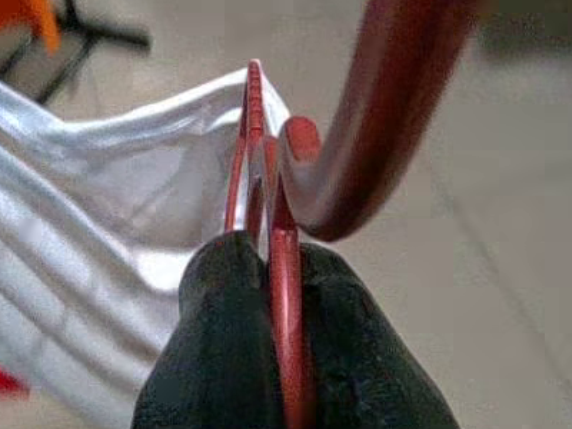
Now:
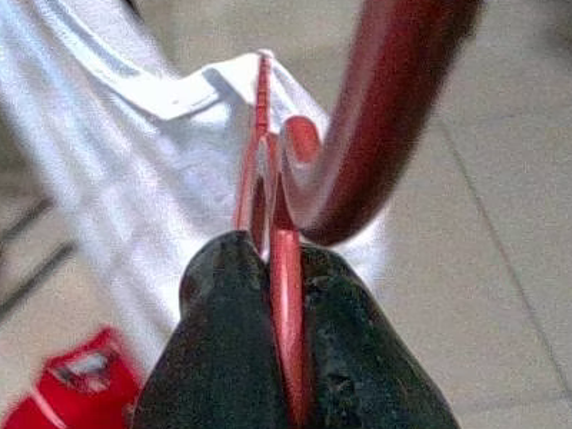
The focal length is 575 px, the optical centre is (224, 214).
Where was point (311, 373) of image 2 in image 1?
on the gripper
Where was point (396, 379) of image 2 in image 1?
on the gripper
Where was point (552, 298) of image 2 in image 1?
[432, 147]
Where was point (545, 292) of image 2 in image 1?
[427, 143]
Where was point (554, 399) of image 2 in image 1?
[440, 220]
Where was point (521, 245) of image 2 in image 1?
hidden
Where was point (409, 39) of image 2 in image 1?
on the gripper
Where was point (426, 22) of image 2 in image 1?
on the gripper
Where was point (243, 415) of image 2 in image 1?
on the gripper
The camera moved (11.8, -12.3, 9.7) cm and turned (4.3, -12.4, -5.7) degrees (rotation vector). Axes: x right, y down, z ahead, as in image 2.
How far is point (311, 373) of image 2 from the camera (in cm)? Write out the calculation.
In image 1: it moves with the camera, so can't triangulate
Depth ≈ 6.5 cm
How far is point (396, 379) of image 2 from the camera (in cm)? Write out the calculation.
In image 1: it moves with the camera, so can't triangulate
Depth ≈ 6.3 cm
